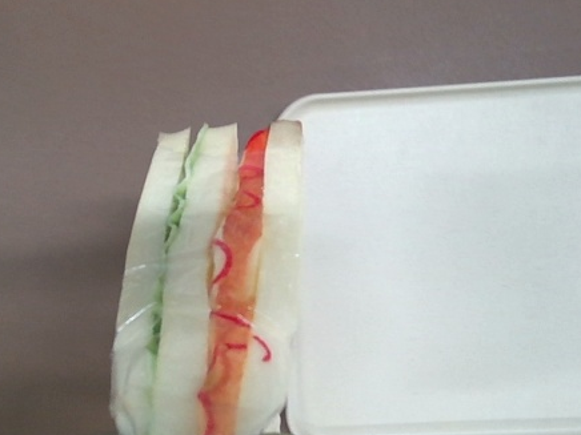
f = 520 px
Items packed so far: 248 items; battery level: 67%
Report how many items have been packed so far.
248 items

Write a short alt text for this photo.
Wrapped sandwich beside a white tray

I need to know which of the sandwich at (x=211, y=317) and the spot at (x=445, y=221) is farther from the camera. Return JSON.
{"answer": "spot at (x=445, y=221)"}

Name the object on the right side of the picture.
A white tray

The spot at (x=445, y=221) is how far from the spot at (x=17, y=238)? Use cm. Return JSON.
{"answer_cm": 31.8}

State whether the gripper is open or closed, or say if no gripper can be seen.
No gripper visible

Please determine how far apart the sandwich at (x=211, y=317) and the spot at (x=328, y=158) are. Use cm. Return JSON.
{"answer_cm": 25.7}

